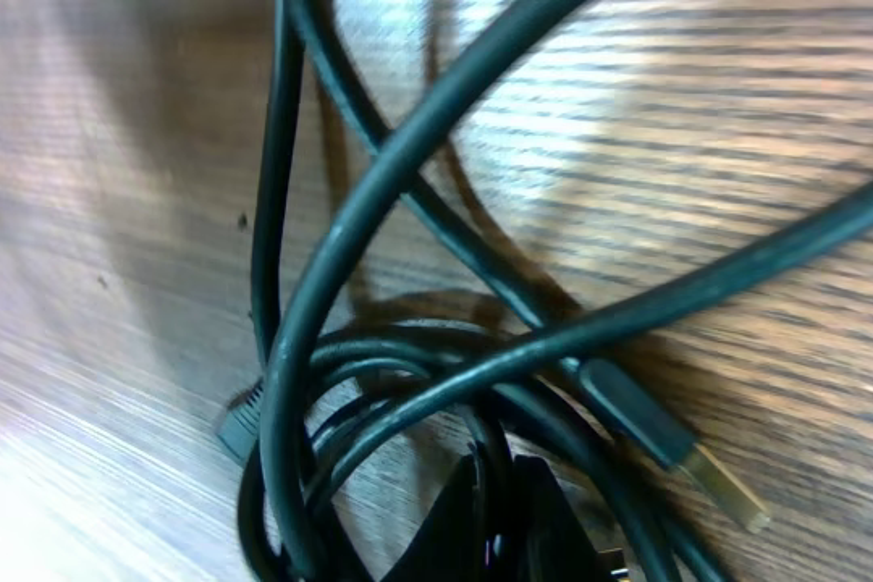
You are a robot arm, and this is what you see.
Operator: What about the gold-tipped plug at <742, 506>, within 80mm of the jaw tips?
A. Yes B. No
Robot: A
